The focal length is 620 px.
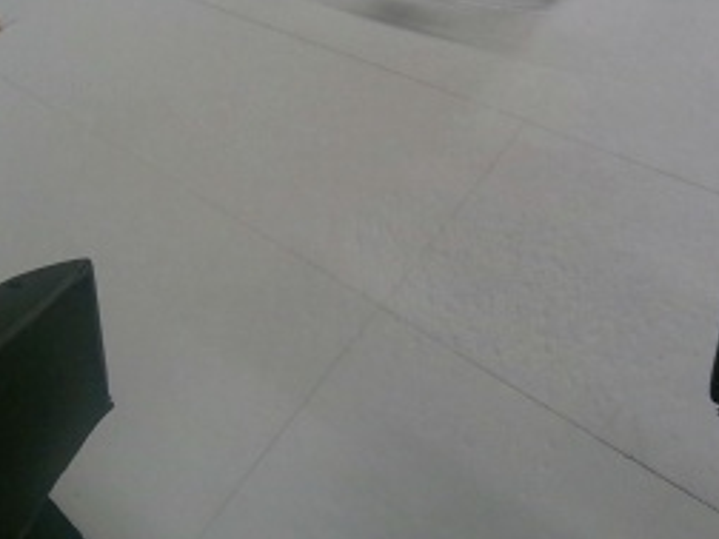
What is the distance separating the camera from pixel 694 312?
0.183 meters

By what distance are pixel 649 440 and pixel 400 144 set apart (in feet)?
0.436

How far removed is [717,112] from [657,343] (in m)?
0.094

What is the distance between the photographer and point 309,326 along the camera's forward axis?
0.678ft

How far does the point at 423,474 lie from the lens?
0.577 feet

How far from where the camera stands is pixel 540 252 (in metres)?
0.204

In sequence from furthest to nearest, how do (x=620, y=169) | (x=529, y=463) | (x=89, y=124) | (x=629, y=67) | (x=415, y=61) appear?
(x=89, y=124), (x=415, y=61), (x=629, y=67), (x=620, y=169), (x=529, y=463)

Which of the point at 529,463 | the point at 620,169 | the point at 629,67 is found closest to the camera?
the point at 529,463

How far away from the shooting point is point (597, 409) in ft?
0.574

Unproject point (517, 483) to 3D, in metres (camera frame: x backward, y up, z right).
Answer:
(-0.170, -0.057, 0.043)

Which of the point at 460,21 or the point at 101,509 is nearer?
the point at 101,509

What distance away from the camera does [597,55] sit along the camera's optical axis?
0.797 ft

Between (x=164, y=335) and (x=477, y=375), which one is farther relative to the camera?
(x=164, y=335)

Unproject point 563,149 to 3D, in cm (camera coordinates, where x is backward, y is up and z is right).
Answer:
(-22.3, 4.3, 7.4)

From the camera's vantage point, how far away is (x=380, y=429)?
0.185m

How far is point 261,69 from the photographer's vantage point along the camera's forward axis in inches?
10.97

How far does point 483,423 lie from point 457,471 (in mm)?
16

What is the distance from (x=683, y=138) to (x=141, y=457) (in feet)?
0.689

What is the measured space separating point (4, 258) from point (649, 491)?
0.243 meters

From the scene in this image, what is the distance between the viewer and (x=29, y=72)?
31.3 cm

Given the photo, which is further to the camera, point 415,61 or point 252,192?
point 415,61

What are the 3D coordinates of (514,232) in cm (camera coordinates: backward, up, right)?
(-21.0, 1.3, 5.2)

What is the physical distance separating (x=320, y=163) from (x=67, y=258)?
10.7 cm
